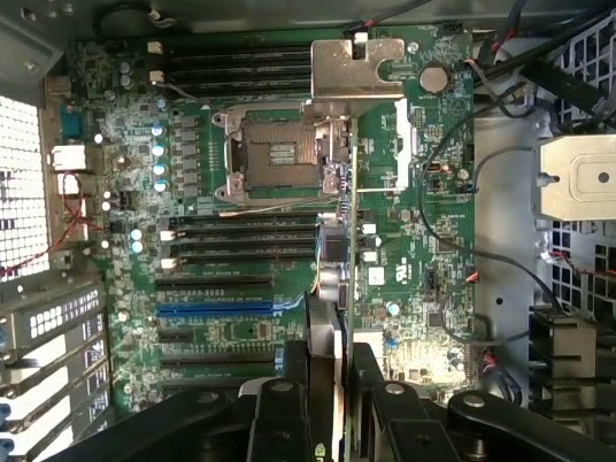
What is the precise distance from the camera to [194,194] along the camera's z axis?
0.337m

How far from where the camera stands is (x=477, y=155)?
352 mm

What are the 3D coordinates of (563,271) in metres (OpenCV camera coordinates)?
(0.187, 0.030, 0.334)

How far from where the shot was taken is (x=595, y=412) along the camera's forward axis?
27.9 centimetres

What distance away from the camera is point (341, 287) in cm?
14.8

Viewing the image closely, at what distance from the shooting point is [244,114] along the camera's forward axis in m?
0.336

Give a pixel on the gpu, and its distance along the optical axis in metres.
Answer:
[341, 285], 0.148 metres

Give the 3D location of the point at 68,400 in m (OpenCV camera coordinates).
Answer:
(-0.159, 0.112, 0.291)

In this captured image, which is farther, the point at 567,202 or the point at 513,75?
the point at 513,75

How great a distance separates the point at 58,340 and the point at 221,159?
166 millimetres

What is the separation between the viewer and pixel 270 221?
0.340m

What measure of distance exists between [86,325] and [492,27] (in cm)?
36.5

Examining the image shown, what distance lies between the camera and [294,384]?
114 mm

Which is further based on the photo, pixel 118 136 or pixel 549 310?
pixel 118 136

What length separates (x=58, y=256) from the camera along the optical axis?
1.034 feet

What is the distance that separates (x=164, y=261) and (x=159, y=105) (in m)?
0.115

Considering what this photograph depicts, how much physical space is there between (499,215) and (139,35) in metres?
0.306

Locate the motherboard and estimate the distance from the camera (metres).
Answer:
(215, 182), 0.340 metres

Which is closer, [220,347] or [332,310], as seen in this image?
[332,310]
